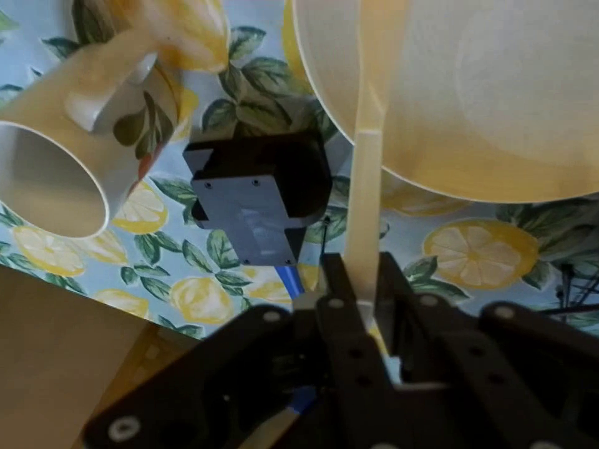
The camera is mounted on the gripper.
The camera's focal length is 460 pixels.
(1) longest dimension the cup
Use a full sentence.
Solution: Based on the photo, the length of the cup is estimated at 5.0 inches.
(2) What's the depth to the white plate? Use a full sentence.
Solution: From where the picture was taken, the white plate is about 9.5 inches away.
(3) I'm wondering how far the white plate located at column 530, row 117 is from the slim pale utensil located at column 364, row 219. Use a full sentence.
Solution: Between the slim pale utensil located at column 364, row 219 and the white plate located at column 530, row 117, the distance is 5.7 inches.
